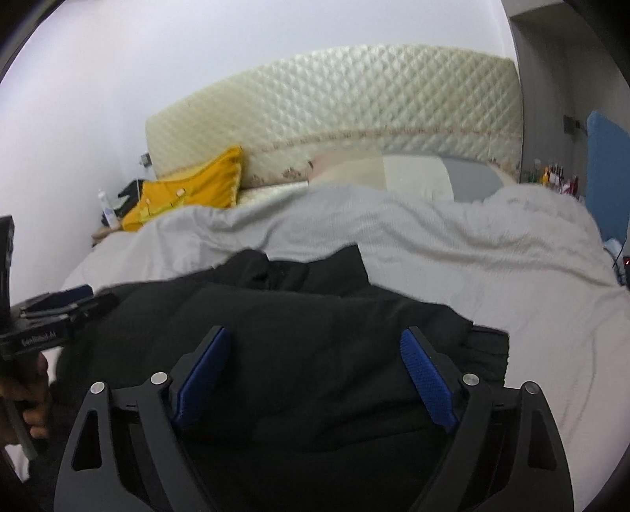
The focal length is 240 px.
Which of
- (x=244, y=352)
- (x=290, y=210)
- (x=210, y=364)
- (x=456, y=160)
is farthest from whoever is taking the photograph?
(x=456, y=160)

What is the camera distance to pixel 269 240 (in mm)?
469

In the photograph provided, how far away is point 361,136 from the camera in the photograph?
2.450 ft

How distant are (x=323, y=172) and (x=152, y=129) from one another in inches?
37.43

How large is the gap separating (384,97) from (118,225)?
1.279 m

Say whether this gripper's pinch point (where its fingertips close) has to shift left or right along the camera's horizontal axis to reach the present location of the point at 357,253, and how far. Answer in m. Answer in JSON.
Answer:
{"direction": "right", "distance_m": 0.057}

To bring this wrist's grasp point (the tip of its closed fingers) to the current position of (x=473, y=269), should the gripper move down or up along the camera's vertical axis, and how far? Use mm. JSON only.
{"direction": "up", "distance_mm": 26}

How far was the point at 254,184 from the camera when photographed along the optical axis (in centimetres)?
93.6

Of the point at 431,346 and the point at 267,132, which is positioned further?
the point at 267,132

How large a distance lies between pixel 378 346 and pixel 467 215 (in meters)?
0.377

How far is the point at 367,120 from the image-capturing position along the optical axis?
0.712m

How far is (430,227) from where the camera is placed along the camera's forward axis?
1.217 feet

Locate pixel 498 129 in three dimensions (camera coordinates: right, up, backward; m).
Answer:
(0.673, 0.484, -0.584)

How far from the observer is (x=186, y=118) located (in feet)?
2.670

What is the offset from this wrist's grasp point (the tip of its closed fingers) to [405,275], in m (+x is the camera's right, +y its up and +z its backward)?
(0.134, 0.017, -0.208)

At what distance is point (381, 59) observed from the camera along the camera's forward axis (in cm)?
57.3

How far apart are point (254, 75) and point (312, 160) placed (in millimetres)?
420

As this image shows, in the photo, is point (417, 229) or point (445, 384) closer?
point (445, 384)

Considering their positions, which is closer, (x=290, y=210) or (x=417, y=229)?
(x=417, y=229)

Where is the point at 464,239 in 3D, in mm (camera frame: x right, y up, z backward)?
(251, 38, -345)

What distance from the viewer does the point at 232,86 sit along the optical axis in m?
0.717

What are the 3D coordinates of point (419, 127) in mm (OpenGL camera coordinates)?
(362, 463, -677)

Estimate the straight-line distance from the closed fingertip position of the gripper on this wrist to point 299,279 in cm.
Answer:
17.0

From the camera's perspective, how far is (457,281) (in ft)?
0.991

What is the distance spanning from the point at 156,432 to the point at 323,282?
25.3cm

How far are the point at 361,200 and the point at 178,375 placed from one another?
42.8cm

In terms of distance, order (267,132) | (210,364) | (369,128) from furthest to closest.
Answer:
(267,132) > (369,128) > (210,364)
